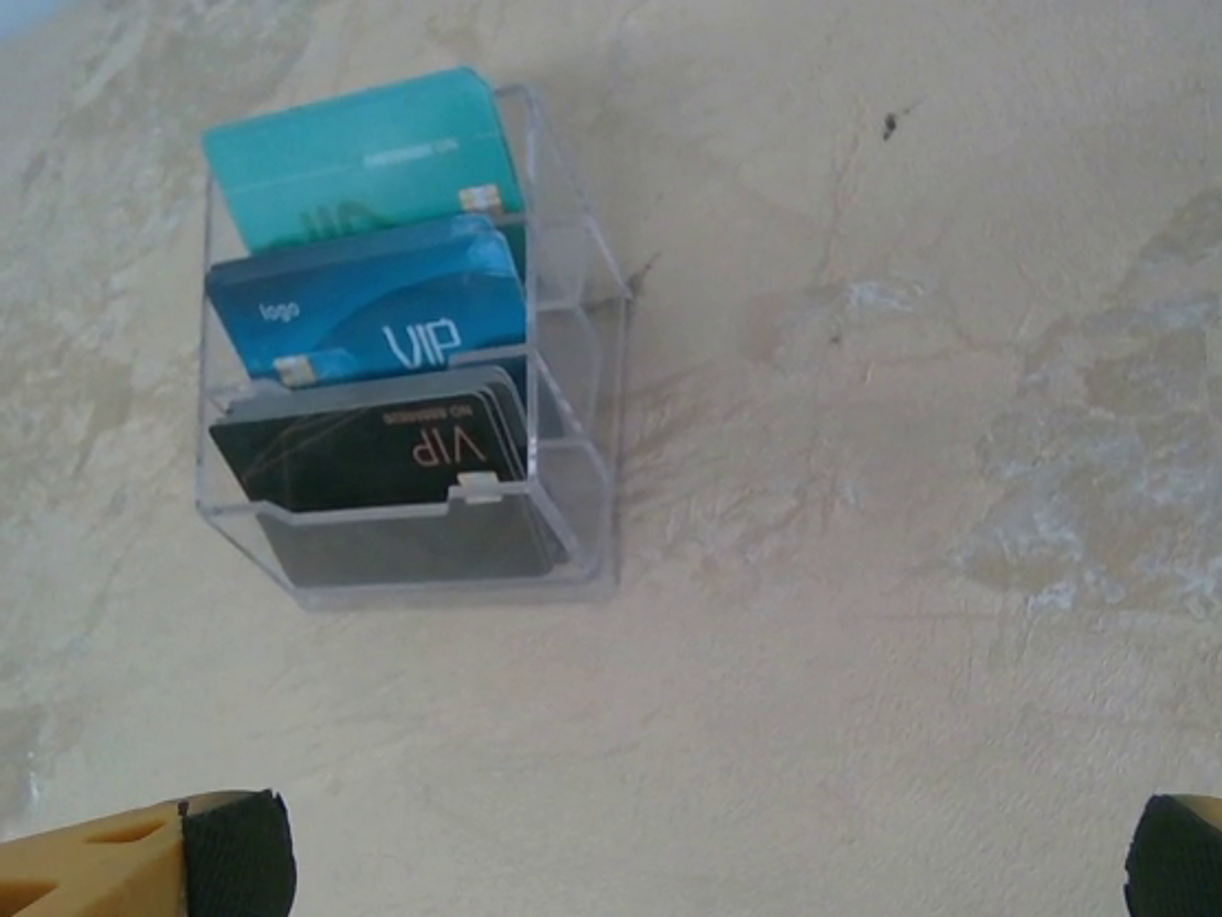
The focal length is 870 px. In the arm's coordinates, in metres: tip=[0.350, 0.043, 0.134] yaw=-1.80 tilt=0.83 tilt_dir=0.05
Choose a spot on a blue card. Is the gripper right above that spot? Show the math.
Blue card: pixel (374, 308)
Where the gripper would land: (856, 823)
Error right in the picture ≈ -0.110 m
Error up in the picture ≈ 0.125 m
Picture right, in the arm's axes = (cos(yaw), sin(yaw)) = (cos(-1.80), sin(-1.80)) = (-0.227, -0.974)
Picture up, in the arm's axes = (-sin(yaw), cos(yaw)) = (0.974, -0.227)
Move = error right × picture right + error up × picture up = -0.110 × (-0.227, -0.974) + 0.125 × (0.974, -0.227) = (0.147, 0.079) m
Goal = tip + move = (0.350, 0.043) + (0.147, 0.079) = (0.497, 0.122) m
Length of the move = √(0.147² + 0.079²) = 0.167 m
Lined up (within 0.02 m)? 0.167 ≥ 0.02, so no
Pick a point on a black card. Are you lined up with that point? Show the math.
Black card: pixel (387, 451)
Where the gripper would land: (856, 823)
Error right in the picture ≈ -0.108 m
Error up in the picture ≈ 0.089 m
Picture right, in the arm's axes = (cos(yaw), sin(yaw)) = (cos(-1.80), sin(-1.80)) = (-0.227, -0.974)
Picture up, in the arm's axes = (-sin(yaw), cos(yaw)) = (0.974, -0.227)
Move = error right × picture right + error up × picture up = -0.108 × (-0.227, -0.974) + 0.089 × (0.974, -0.227) = (0.111, 0.085) m
Goal = tip + move = (0.350, 0.043) + (0.111, 0.085) = (0.461, 0.128) m
Length of the move = √(0.111² + 0.085²) = 0.140 m
Lined up (within 0.02 m)? 0.140 ≥ 0.02, so no
